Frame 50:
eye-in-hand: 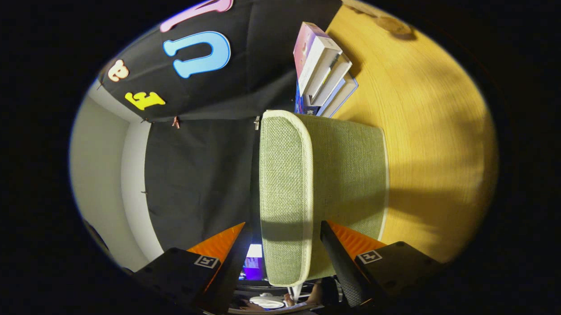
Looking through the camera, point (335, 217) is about 15.1cm away.
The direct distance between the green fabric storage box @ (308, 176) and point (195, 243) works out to 130.3cm.
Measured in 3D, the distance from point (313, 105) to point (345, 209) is 27.4cm.
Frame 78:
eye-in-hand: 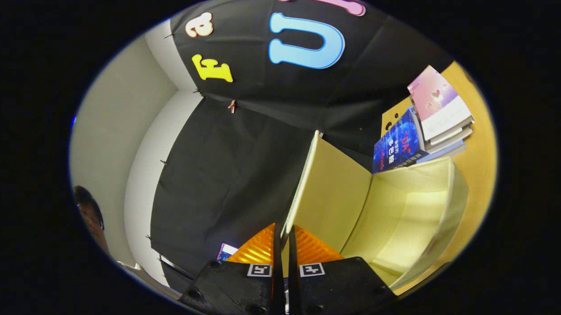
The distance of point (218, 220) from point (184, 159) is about 60.1cm.
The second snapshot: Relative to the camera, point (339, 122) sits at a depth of 87.3cm.
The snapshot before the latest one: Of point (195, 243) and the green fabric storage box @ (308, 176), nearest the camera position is the green fabric storage box @ (308, 176).
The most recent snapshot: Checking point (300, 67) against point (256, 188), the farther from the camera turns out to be point (256, 188).
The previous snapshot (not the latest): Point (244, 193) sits 97.7cm from the camera.
